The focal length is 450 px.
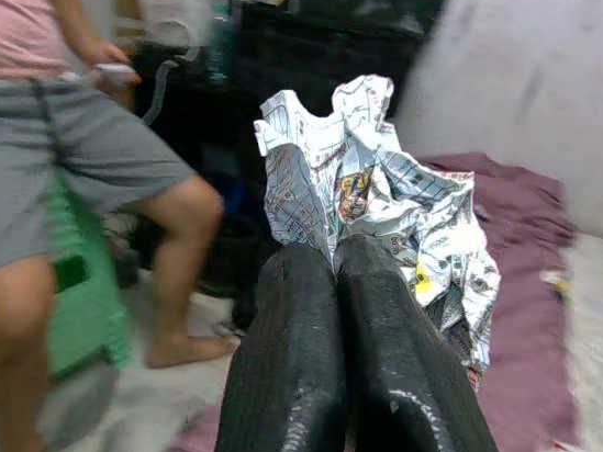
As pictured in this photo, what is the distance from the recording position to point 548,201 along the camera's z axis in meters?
1.215

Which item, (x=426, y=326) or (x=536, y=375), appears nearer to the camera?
(x=426, y=326)

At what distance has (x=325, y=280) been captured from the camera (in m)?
0.077

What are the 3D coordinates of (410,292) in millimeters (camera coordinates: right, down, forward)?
(18, 11, 74)

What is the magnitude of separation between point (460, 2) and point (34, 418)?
1.412 metres

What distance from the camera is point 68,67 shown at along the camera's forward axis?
0.870m

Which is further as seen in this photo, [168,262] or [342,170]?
[168,262]

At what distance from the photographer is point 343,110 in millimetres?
122

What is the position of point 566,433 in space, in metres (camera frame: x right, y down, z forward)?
(0.337, 0.265, 0.574)

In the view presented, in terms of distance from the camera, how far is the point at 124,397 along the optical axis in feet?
3.352

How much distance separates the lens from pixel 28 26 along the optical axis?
799 mm

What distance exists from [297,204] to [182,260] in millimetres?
901

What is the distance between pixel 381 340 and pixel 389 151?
3.03 inches

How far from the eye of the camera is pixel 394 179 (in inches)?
5.13

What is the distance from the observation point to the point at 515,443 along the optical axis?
1.790 feet

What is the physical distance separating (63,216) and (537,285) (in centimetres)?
95.9

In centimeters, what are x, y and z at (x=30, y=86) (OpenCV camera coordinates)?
(-48.9, -25.2, 79.2)

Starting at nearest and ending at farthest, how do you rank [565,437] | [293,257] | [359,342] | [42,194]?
1. [359,342]
2. [293,257]
3. [565,437]
4. [42,194]

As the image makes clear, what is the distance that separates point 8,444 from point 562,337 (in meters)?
0.989

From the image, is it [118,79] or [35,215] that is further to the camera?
[118,79]

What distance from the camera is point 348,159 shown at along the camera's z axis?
118mm

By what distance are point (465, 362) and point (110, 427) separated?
1.023m

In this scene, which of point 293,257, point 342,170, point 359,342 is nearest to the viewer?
point 359,342
